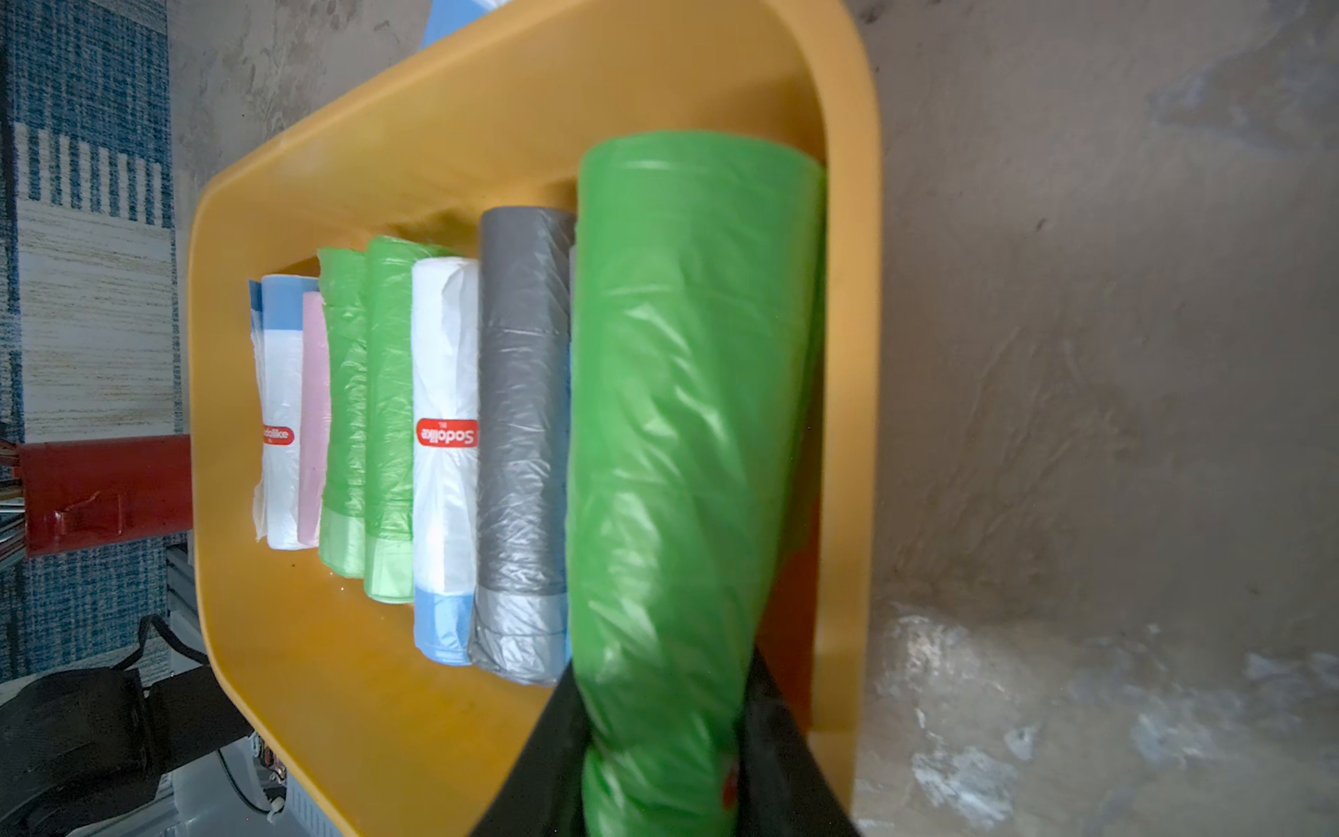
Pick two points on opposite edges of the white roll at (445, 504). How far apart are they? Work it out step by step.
Physical size ≈ 14.7 cm
Edges: (445, 257), (445, 663)
Apparent size = 663 − 257 = 406 px
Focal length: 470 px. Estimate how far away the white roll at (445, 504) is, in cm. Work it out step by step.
Distance from the camera = focal length × physical size ÷ apparent size = 470 × 14.7 ÷ 406 = 17.0 cm
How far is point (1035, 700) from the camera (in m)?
0.12
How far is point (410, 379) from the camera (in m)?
0.20
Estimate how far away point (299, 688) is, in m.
0.23
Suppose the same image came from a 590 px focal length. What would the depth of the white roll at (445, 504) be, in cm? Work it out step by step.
Distance from the camera = focal length × physical size ÷ apparent size = 590 × 14.7 ÷ 406 = 21.4 cm
